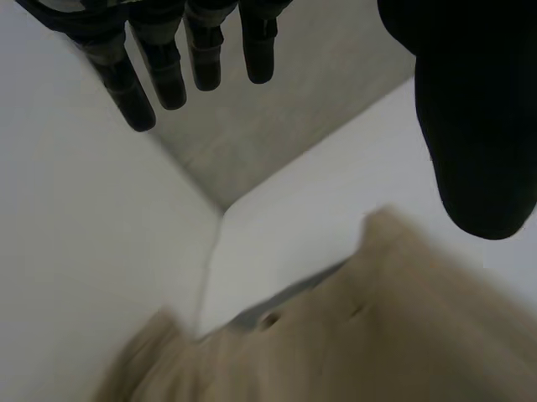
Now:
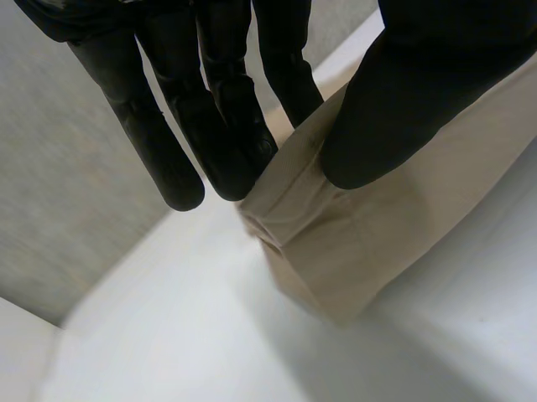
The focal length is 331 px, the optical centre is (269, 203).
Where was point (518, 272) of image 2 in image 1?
out of view
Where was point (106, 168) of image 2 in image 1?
[272, 101]
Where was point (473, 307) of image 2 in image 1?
out of view
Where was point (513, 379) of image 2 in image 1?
out of view
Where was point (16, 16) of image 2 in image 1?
out of view
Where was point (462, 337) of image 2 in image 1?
out of view
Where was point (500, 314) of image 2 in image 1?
out of view
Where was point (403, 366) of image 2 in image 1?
out of view
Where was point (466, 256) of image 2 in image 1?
out of view
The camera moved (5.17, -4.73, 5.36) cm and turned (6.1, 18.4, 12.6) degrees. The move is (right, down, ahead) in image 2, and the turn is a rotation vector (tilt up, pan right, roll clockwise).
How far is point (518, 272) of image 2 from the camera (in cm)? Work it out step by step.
Match in image 1: out of view, so can't triangulate
Depth ≈ 18.9 cm
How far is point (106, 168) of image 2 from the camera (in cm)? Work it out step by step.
Match in image 1: (272, 101)
Lens distortion: small
Without the rotation = (272, 101) rotated by (-6.1, -18.4, -12.6) degrees = (145, 147)
Disparity in x = 145 - 106 = 39 px
Pixels from centre = 145 - 269 = -124 px
Depth = (focal length * move right - pixels from centre * move ahead) / disparity = (331 * 5.17 - (-124) * 5.36) / 39 = (1711.27 - (-664.64)) / 39 = 2375.91 / 39 = 60.9 cm
